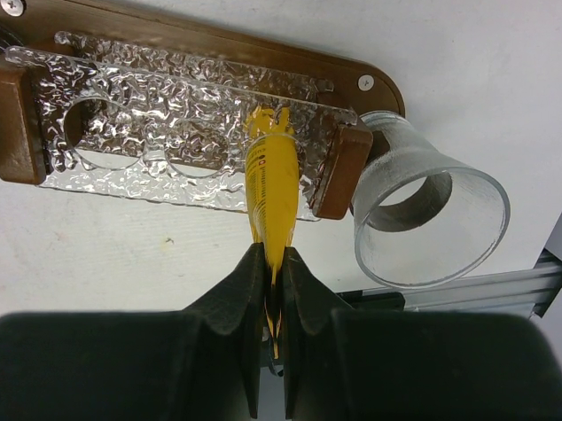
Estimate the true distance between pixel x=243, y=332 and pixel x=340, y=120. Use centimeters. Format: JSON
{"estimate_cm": 15.0}
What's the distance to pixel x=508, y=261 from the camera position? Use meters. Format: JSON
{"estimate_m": 0.414}
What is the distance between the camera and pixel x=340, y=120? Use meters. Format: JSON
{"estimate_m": 0.188}
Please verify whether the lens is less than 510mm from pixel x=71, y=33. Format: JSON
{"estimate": true}
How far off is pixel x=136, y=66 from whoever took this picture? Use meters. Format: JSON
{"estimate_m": 0.214}
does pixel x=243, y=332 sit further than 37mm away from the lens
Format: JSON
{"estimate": true}
